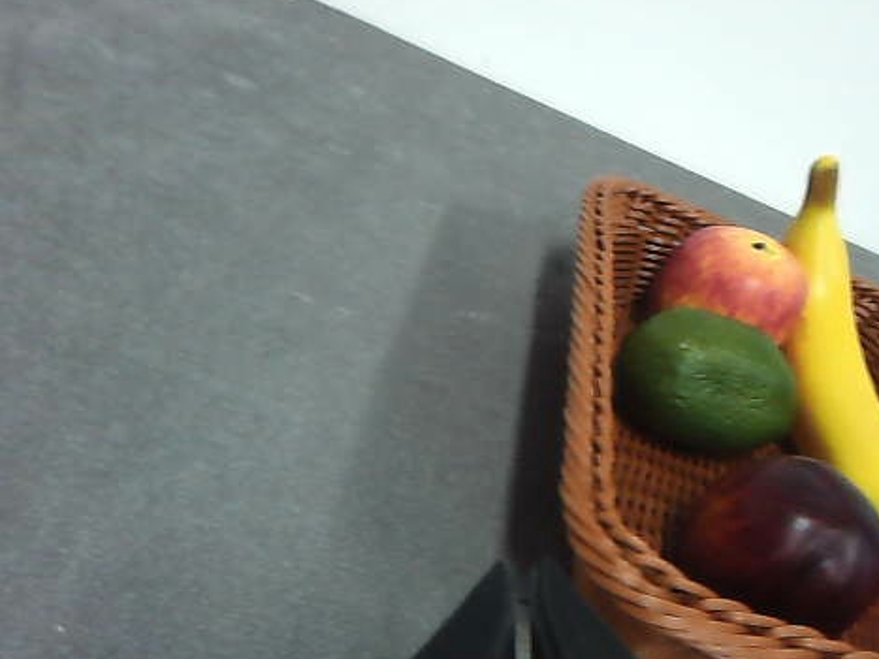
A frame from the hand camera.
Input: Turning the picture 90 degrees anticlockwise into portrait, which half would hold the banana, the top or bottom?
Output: top
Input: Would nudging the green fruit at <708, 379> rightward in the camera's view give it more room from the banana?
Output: no
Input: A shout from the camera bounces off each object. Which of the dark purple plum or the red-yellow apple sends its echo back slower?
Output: the red-yellow apple
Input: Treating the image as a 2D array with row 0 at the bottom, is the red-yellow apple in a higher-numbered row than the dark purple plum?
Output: yes
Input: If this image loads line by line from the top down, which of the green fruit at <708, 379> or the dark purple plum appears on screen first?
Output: the green fruit
